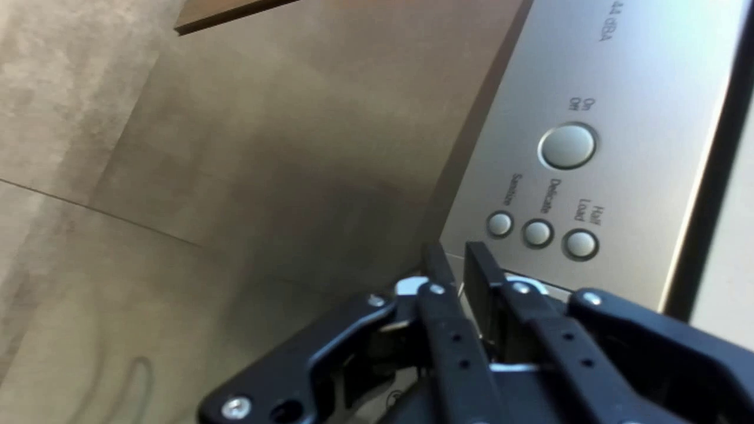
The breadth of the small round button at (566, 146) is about 2.2 cm.
